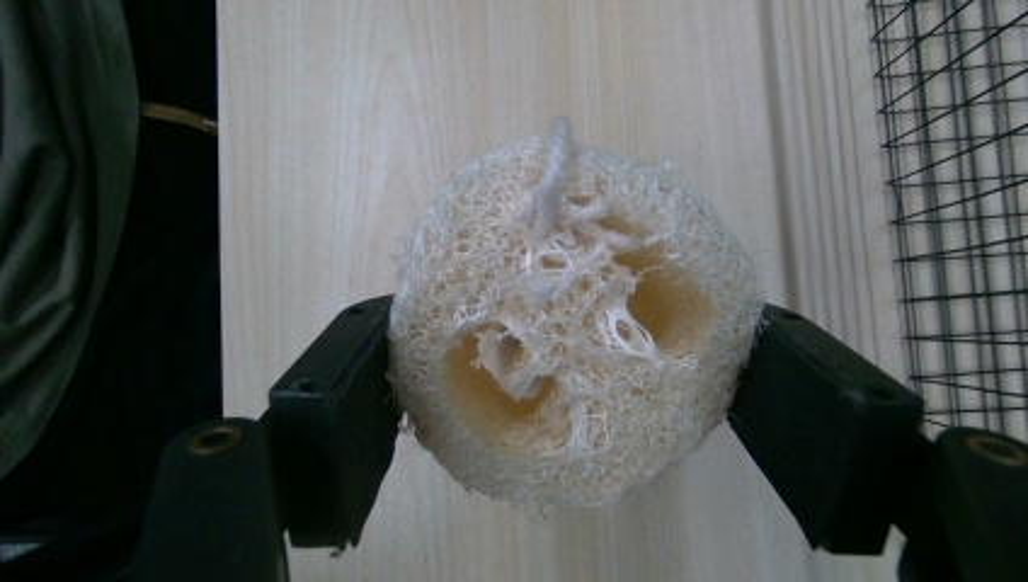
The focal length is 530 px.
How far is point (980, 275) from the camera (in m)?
0.179
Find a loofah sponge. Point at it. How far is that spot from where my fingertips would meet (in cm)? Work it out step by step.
Where the fingertips would meet: at (554, 321), depth ≈ 11.2 cm
Loofah sponge: at (575, 306), depth ≈ 7.8 cm
Forward = object depth − fingertip depth = 7.8 − 11.2 = -3.4 cm
Right of the fingertips ≈ 0.0 cm
Down from the fingertips ≈ -0.4 cm
Distance = √(forward² + right² + down²) = √((-3.4)² + 0.0² + (-0.4)²) = 3.4 cm
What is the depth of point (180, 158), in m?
0.314
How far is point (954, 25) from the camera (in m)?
0.187
